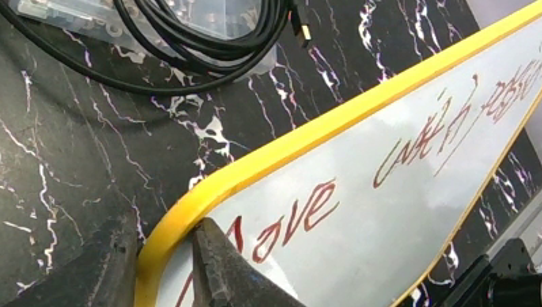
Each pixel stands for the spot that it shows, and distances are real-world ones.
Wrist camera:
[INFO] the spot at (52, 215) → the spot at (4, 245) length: 4 centimeters
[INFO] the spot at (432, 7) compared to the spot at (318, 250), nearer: The spot at (318, 250)
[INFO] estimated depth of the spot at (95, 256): 11 centimeters
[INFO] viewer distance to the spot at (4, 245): 32 centimeters
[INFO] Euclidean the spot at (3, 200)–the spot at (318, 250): 20 centimeters
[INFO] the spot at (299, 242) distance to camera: 21 centimeters
